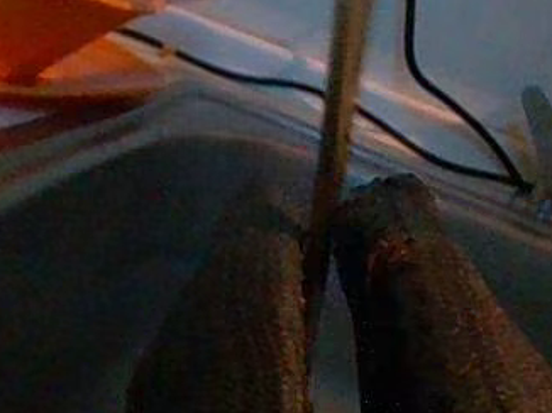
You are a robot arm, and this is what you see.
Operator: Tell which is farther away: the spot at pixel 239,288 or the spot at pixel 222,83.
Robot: spot at pixel 222,83
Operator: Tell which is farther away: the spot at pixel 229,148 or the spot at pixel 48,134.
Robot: spot at pixel 229,148
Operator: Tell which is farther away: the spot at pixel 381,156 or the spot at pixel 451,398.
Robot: spot at pixel 381,156
